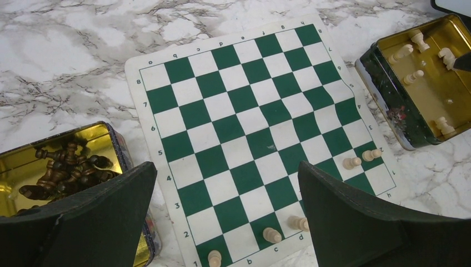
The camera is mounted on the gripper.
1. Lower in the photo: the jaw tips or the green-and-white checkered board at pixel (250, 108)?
the jaw tips
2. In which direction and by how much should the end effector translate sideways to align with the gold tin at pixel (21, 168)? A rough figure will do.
259 mm left
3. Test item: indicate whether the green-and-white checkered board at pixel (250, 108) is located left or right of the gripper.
right
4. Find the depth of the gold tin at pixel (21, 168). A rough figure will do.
approx. 294 mm
